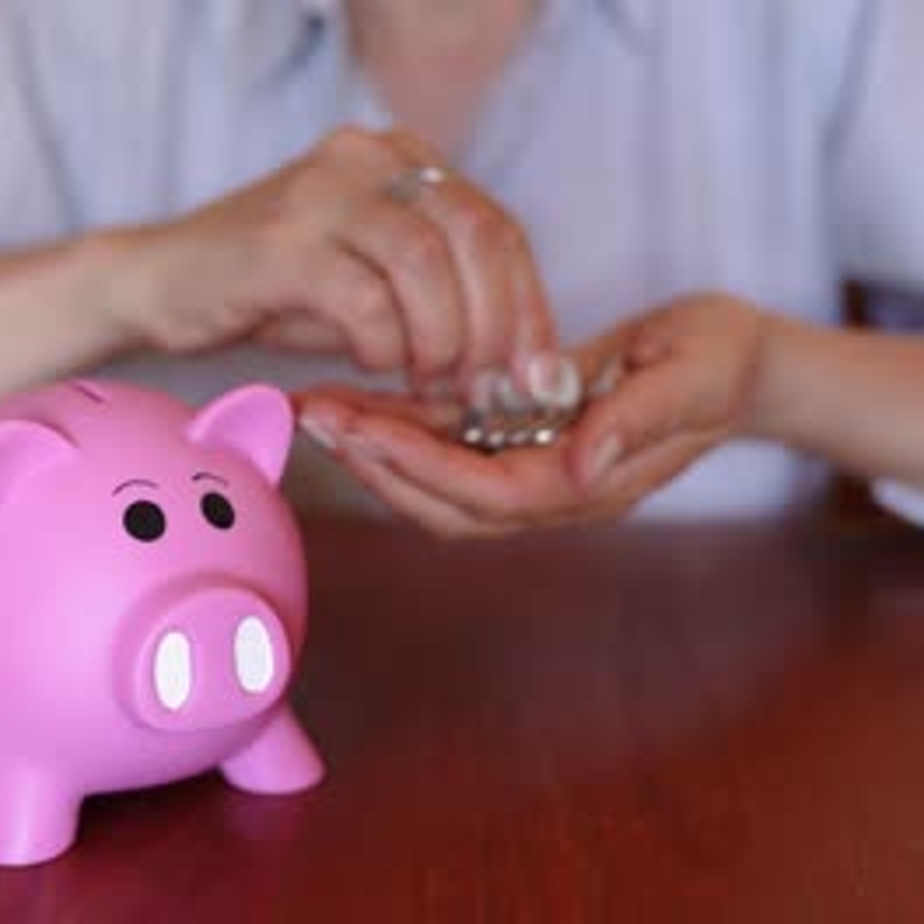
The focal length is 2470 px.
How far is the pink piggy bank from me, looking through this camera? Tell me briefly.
Roughly 54.4 cm from the viewpoint.
